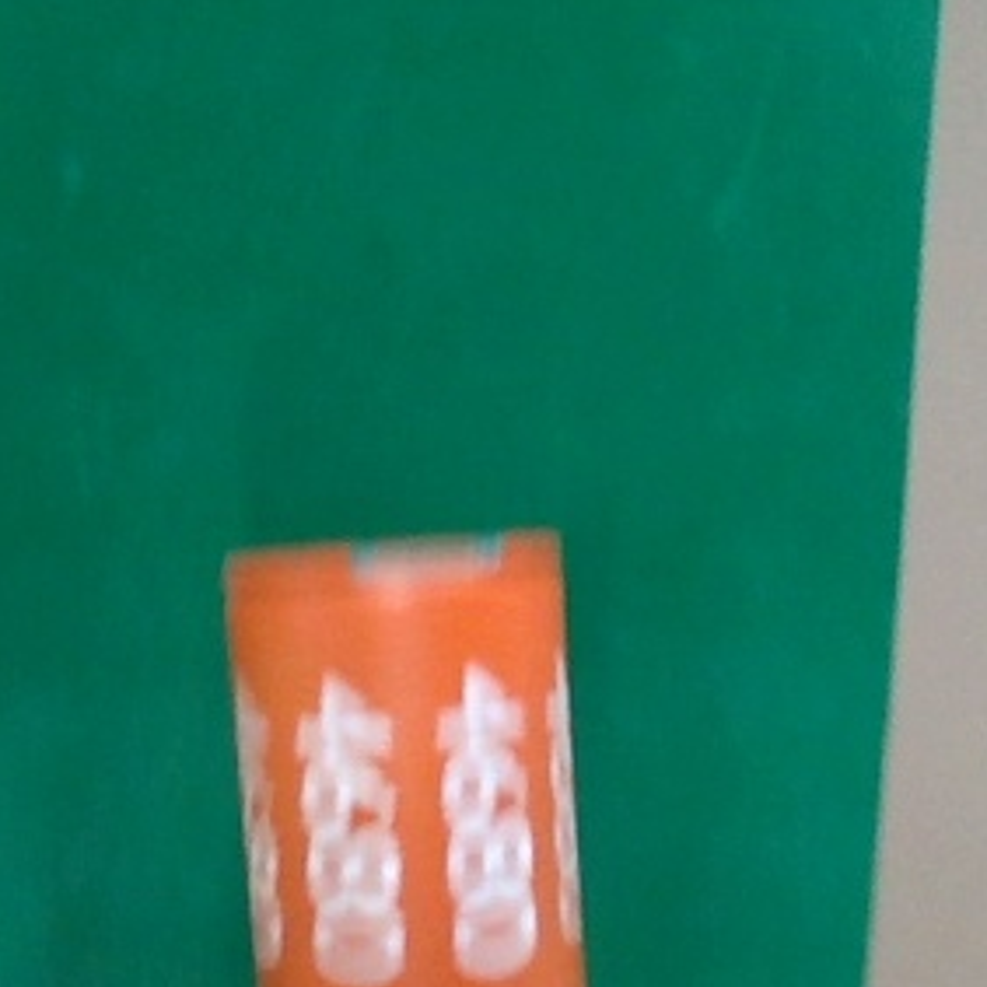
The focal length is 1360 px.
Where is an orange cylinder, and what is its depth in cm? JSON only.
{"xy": [400, 666], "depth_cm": 17.3}
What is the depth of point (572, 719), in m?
0.206
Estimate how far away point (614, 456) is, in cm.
20.3
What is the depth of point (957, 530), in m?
0.292
